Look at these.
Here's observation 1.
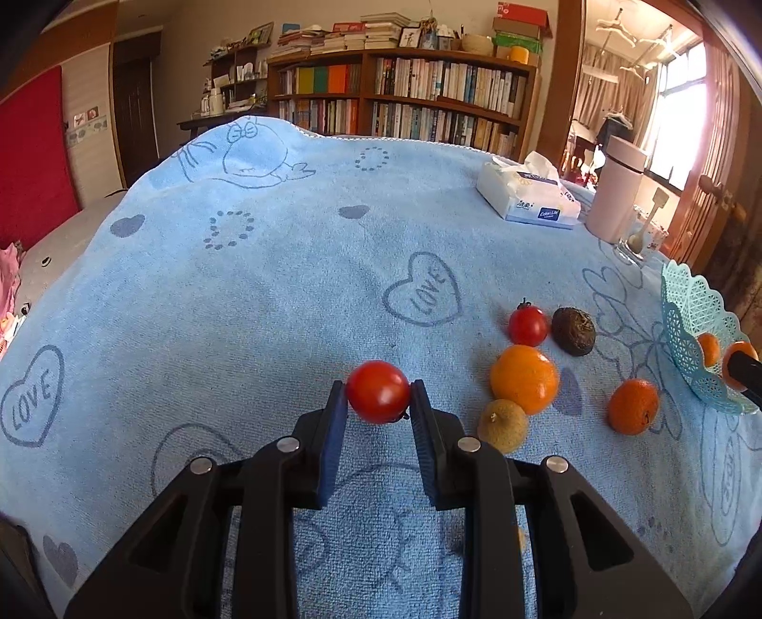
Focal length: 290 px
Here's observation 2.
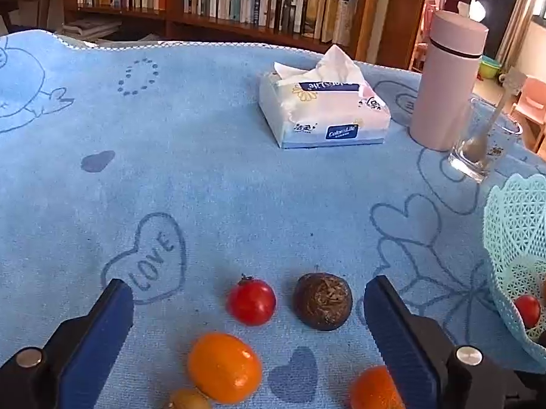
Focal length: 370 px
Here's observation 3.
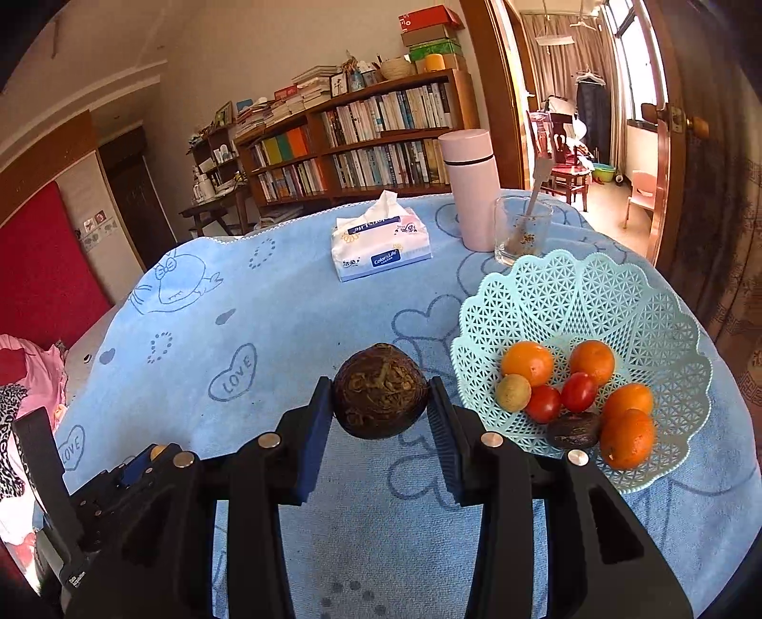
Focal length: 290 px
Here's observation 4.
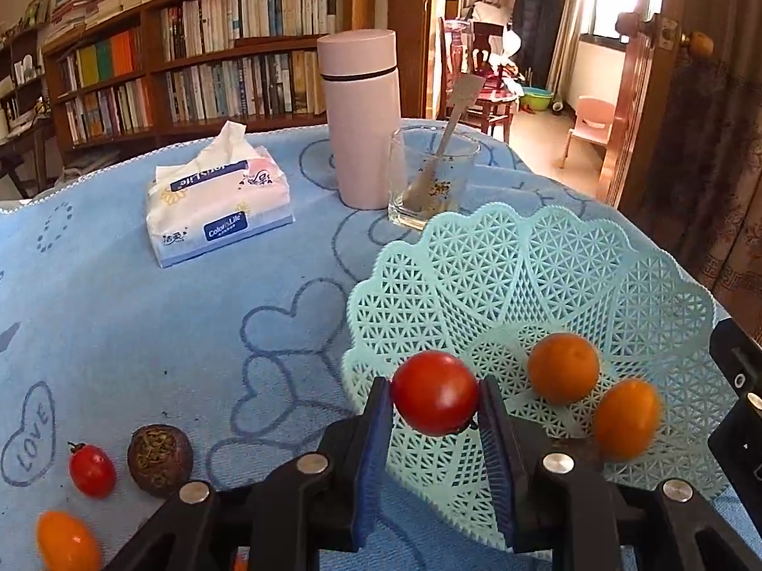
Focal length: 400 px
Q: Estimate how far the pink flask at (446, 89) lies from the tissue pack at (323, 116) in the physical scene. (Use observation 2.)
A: About 14.7 cm.
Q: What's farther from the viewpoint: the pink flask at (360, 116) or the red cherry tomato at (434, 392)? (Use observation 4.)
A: Looks like the pink flask.
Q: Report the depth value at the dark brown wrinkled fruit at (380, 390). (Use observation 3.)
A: Around 10.6 cm.
